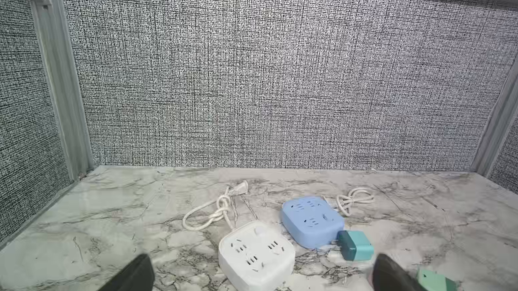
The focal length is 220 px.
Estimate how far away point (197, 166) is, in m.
0.648
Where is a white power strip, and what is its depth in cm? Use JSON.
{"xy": [256, 254], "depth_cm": 32.9}
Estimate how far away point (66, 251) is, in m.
0.343
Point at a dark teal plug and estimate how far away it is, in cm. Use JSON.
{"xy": [356, 249], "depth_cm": 35.9}
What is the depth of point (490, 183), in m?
0.650
